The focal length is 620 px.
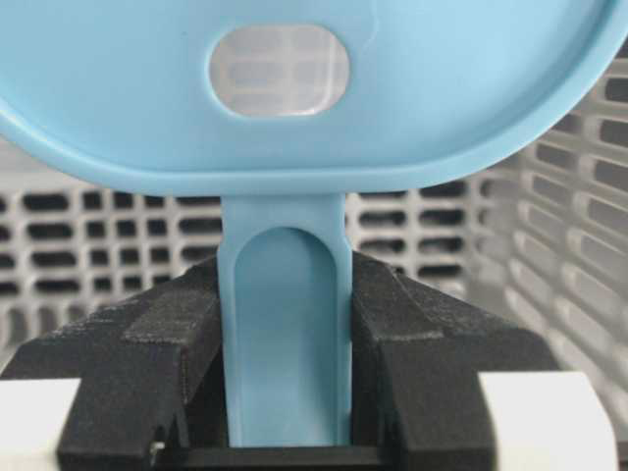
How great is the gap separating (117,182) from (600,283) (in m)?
0.18

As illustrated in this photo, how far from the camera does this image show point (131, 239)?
1.003 ft

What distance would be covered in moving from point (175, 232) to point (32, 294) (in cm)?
7.7

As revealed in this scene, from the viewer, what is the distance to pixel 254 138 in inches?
4.72

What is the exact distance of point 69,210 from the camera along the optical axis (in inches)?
11.78

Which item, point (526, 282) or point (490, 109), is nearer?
point (490, 109)

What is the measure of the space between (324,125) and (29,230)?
9.13 inches

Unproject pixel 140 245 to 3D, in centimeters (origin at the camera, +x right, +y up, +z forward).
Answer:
(-7.9, -0.7, 30.6)

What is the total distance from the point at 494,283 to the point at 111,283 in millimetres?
190

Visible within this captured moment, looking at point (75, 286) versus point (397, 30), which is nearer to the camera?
point (397, 30)

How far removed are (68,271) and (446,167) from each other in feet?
0.79

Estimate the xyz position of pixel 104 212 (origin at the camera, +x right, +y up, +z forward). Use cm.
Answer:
(-9.6, 0.9, 30.1)

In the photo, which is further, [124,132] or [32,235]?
[32,235]

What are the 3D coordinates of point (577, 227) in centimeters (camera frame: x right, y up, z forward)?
(10.8, 0.2, 24.5)

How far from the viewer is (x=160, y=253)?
309 mm

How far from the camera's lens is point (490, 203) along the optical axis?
0.31 metres

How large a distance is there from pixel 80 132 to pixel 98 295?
205 millimetres

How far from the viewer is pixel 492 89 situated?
11.7cm

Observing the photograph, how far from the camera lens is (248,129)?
12.0cm

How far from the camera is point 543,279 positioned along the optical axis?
0.27m

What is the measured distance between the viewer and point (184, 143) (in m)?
0.12
